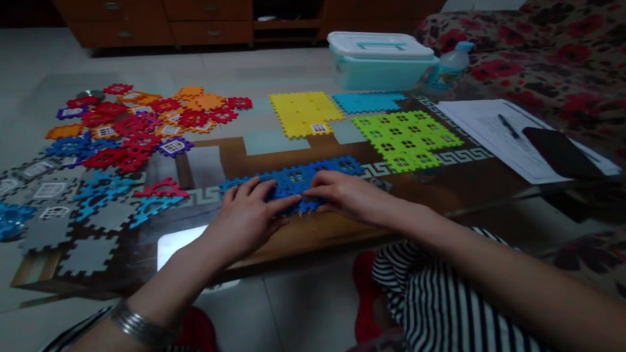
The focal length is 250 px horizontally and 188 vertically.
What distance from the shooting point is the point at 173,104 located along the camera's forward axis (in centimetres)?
49.8

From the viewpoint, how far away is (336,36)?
23.12 inches

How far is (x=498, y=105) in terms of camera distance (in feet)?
2.22

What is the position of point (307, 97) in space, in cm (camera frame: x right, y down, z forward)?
(-1.4, -25.1, 58.1)

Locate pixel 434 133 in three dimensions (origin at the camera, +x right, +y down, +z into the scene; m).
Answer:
(0.259, -0.124, 0.556)

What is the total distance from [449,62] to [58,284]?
89.9 centimetres

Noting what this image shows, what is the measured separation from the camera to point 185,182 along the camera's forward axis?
2.460 ft

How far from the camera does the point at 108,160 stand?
37.3cm

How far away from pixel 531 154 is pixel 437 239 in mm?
447

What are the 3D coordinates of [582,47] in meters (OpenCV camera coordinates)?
(1.279, -0.810, 1.155)

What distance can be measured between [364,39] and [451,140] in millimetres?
415

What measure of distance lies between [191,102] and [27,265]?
16.66 inches

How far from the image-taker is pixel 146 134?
429mm

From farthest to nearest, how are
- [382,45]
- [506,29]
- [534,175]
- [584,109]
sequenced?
[506,29]
[584,109]
[382,45]
[534,175]

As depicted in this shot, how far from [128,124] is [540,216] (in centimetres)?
132.4

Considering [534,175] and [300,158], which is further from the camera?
[300,158]

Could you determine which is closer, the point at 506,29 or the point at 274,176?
the point at 274,176

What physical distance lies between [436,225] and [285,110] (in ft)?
1.32

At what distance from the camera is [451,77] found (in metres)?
0.61

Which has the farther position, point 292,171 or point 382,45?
point 382,45

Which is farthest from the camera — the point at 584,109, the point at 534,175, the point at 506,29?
the point at 506,29

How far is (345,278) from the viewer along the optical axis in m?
0.75

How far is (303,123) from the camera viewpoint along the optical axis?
0.52m
